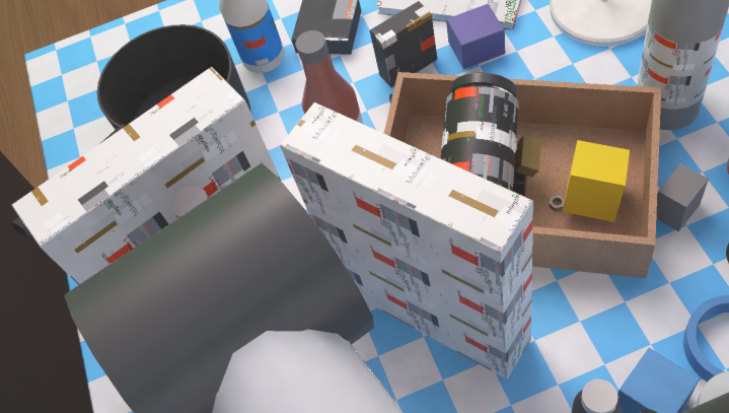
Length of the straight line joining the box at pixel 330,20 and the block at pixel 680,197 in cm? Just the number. 51.2
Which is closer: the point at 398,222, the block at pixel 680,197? point at 398,222
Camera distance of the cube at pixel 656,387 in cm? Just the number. 78.5
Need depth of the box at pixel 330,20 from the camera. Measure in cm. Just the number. 113.1
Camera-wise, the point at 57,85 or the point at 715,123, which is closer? point at 715,123
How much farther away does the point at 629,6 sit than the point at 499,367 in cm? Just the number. 22.9
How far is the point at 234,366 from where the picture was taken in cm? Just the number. 38.6
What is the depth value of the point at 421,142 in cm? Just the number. 103.5
